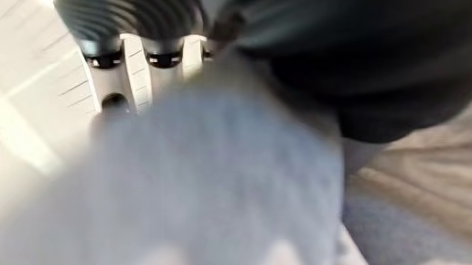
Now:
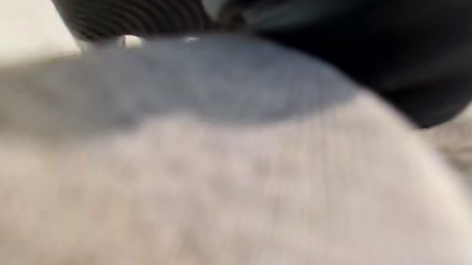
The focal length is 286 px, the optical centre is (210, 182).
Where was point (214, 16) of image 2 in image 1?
on the gripper
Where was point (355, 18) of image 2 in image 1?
on the gripper
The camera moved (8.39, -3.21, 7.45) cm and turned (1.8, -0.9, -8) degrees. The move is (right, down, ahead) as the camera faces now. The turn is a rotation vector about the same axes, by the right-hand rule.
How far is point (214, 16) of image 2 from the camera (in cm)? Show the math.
Same point in image 1: it moves with the camera, so can't triangulate
Depth by eye ≈ 7.5 cm
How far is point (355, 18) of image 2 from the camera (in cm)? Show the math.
Same point in image 1: it moves with the camera, so can't triangulate
Depth by eye ≈ 6.4 cm
